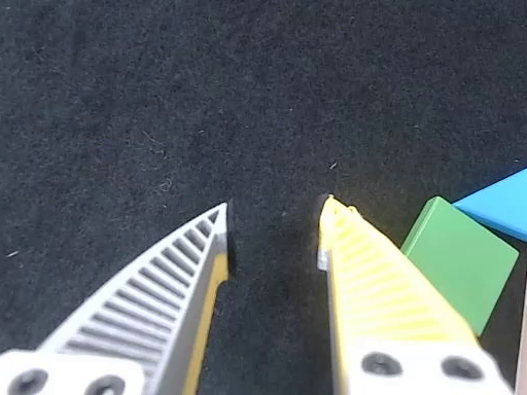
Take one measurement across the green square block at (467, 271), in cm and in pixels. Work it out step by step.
True size ≈ 3.5 cm
Endpoints: (411, 232), (499, 294)
Apparent size = √((499 - 411)² + (294 - 232)²) = 108 px
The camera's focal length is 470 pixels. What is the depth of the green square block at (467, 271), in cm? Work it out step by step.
Depth = focal length · true size / apparent size = 470 · 3.5 / 108 = 15.2 cm
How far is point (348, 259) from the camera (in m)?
0.113
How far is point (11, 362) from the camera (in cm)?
7.6
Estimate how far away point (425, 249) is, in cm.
16.2
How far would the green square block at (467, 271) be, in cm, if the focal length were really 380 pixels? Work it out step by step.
Depth = focal length · true size / apparent size = 380 · 3.5 / 108 = 12.3 cm
